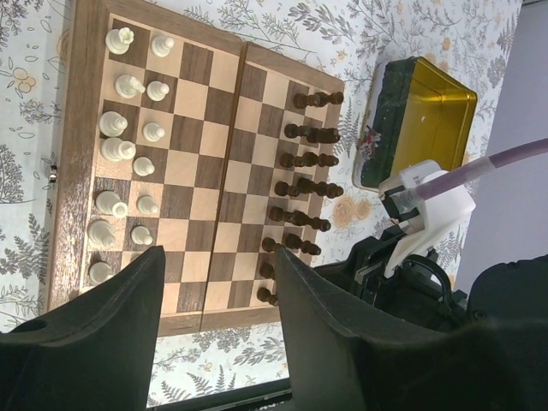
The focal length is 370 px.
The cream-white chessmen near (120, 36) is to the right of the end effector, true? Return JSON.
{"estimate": false}
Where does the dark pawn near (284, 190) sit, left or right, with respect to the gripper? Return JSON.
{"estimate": "right"}
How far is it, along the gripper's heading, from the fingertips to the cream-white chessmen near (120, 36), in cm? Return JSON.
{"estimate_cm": 18}
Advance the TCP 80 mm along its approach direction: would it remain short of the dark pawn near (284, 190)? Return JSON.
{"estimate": true}
